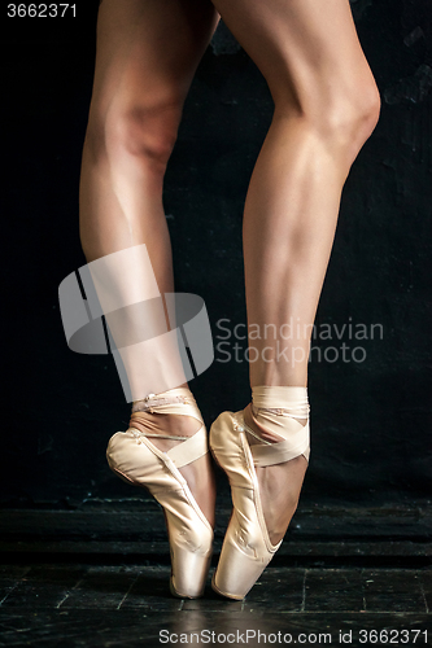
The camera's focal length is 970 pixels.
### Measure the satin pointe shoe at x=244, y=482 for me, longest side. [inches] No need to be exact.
10 in.

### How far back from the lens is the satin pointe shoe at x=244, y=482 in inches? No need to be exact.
45 in.

